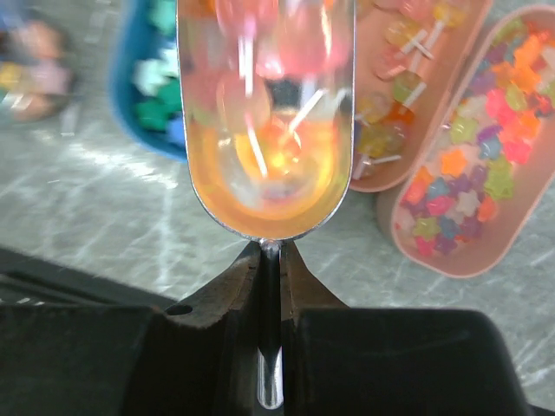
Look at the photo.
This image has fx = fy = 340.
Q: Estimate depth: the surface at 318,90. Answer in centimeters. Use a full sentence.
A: Relative to the camera, the surface at 318,90 sits at a depth of 11.0 centimeters.
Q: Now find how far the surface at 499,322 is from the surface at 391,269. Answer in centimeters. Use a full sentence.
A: The estimated distance from the surface at 499,322 to the surface at 391,269 is 13.0 centimeters.
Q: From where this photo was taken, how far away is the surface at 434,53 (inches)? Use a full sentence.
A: Measured from the camera, the surface at 434,53 is 9.6 inches away.
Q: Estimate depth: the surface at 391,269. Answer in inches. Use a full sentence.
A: The surface at 391,269 lies at roughly 11.8 inches from the camera.
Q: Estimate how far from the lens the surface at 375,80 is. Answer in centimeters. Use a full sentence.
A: The surface at 375,80 appears at a camera distance of 25.0 centimeters.
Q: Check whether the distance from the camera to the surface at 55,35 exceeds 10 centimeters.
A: Yep
